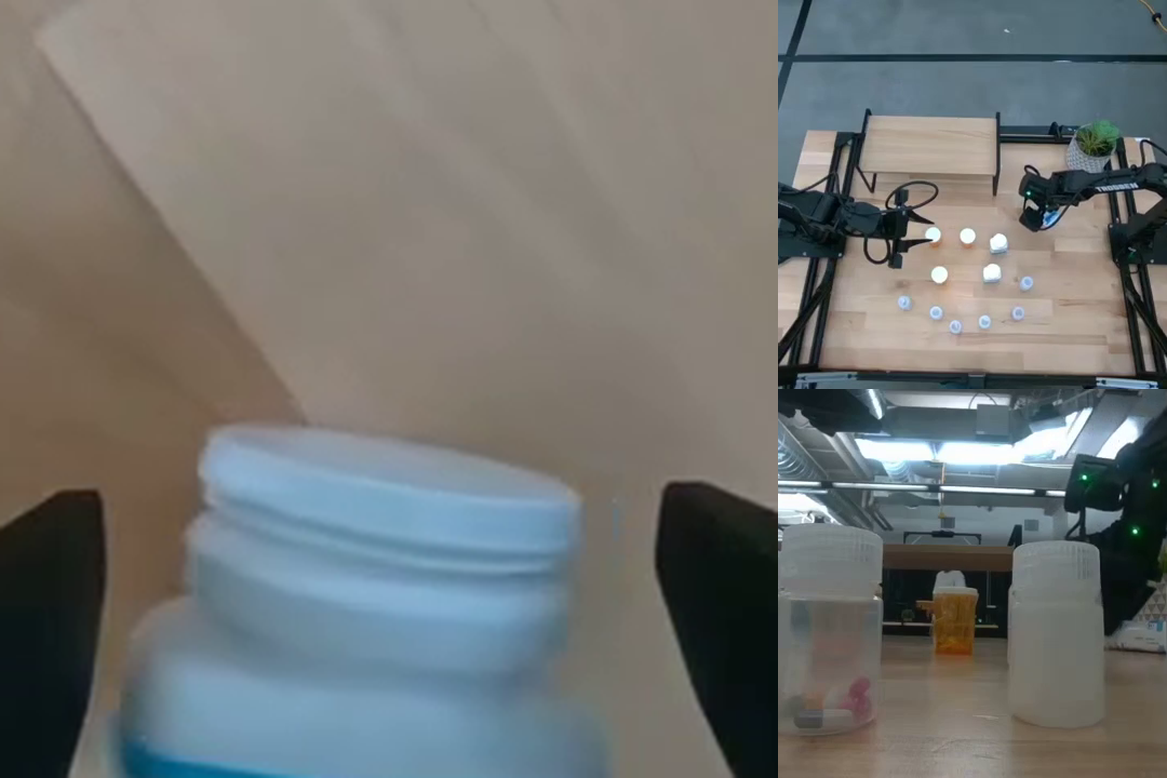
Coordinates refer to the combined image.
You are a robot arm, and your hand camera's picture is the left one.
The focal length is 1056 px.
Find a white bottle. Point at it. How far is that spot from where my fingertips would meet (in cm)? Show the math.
Where the fingertips would meet: pixel (401, 540), depth: about 10.9 cm
White bottle: pixel (368, 718), depth: about 9.3 cm
Forward = object depth - fingertip depth = 9.3 - 10.9 = -1.6 cm
Right of the fingertips: about -0.4 cm
Down from the fingertips: about 1.3 cm
Straight-line distance = sqrt(forward^2 + right^2 + down^2) = sqrt((-1.6)^2 + (-0.4)^2 + 1.3^2) = 2.1 cm
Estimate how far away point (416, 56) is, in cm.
12.7
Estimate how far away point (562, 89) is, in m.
0.13
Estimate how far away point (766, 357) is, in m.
0.13
